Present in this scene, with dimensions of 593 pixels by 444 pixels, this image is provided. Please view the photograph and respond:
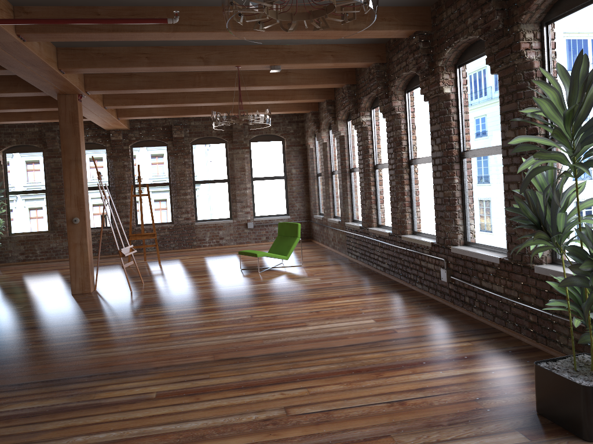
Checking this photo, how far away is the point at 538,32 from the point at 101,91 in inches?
248

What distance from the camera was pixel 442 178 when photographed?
5835 millimetres

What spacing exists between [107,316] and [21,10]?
3568 mm

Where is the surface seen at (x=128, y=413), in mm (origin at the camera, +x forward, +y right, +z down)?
(3476, -1136, 1461)

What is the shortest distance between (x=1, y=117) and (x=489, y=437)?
10.7 m

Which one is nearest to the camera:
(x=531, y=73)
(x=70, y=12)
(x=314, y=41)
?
(x=314, y=41)

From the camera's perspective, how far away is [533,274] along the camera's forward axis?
4.29 metres

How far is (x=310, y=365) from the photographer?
4183 millimetres

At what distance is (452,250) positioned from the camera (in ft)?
18.6

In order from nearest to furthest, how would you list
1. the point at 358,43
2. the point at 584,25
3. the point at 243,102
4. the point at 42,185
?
1. the point at 584,25
2. the point at 358,43
3. the point at 243,102
4. the point at 42,185

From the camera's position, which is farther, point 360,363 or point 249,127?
point 249,127

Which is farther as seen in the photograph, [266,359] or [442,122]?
[442,122]

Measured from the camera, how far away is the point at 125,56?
21.6 feet

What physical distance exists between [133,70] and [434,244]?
175 inches

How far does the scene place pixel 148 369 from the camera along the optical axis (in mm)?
4335

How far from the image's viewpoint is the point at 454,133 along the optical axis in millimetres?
5695

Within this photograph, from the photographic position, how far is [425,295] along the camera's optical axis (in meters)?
6.41

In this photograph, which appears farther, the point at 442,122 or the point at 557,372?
the point at 442,122

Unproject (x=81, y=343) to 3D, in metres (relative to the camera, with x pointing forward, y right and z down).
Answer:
(5.24, -2.19, 1.48)

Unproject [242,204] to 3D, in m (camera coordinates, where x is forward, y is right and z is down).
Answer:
(13.17, -1.39, 0.16)

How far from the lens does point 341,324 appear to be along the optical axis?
5.34 metres

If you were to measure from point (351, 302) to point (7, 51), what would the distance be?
477 cm

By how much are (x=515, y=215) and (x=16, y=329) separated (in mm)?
5540
